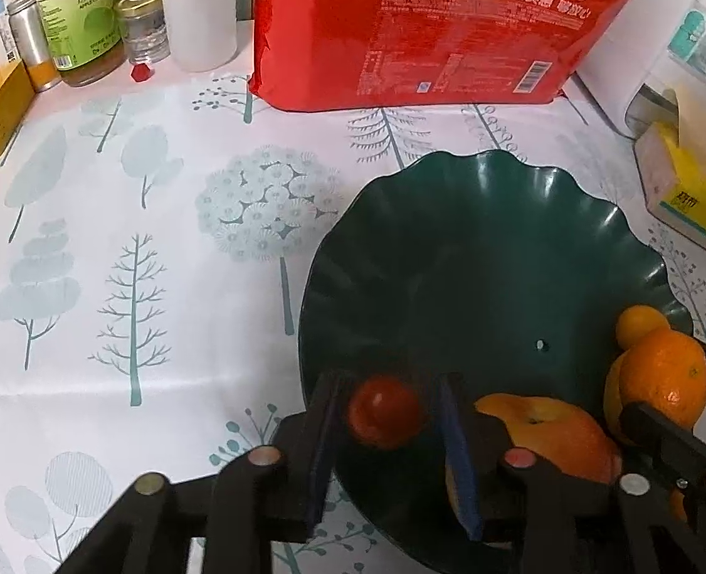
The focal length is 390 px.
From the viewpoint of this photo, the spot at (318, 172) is 23.0 cm away.
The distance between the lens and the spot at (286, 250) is 20.3 cm.
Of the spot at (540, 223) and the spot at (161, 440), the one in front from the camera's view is the spot at (161, 440).
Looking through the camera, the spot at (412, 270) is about 19.4 cm away.
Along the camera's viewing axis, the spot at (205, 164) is 22.6 cm out.
